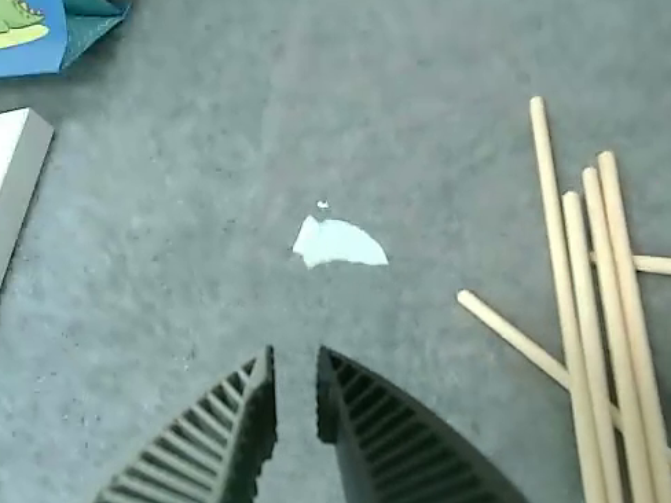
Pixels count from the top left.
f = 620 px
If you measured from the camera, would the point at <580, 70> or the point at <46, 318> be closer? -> point at <580, 70>
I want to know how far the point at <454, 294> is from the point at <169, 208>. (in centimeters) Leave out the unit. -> 16.0
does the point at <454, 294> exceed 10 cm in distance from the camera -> Yes.
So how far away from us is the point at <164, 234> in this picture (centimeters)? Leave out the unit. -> 31.9
